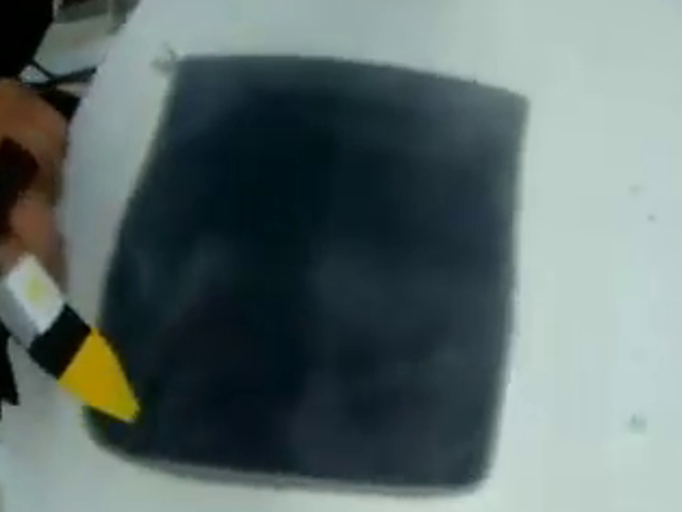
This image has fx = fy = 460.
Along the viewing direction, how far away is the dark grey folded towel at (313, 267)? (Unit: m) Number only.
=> 0.349
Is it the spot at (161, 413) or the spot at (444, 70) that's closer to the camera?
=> spot at (161, 413)
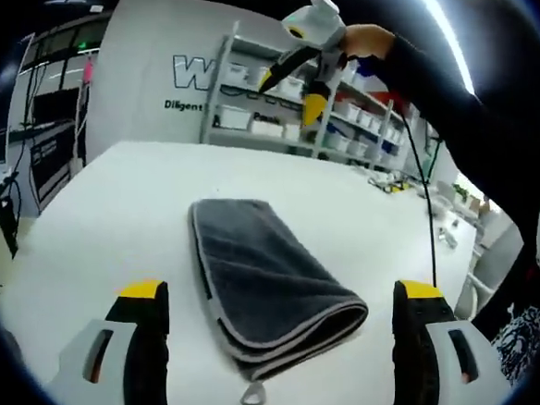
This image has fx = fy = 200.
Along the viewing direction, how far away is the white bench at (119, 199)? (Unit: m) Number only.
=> 0.358
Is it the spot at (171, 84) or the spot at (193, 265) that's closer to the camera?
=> spot at (193, 265)
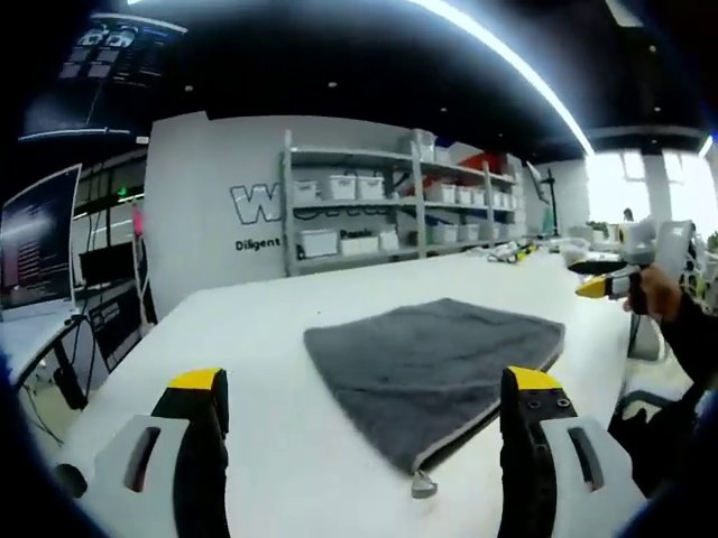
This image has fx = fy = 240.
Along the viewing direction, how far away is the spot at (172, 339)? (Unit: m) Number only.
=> 0.396
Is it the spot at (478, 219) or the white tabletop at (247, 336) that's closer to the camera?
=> white tabletop at (247, 336)
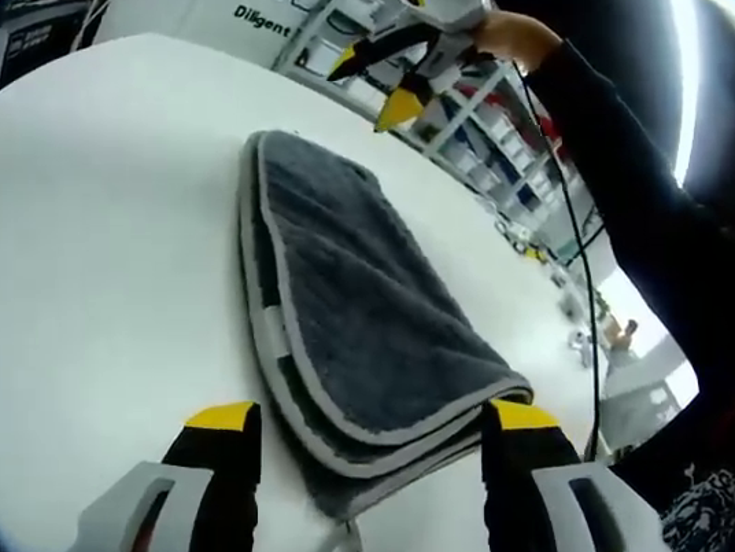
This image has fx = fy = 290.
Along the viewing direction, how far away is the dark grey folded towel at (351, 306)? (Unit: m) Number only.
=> 0.162
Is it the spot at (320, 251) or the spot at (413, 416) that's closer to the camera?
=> spot at (413, 416)
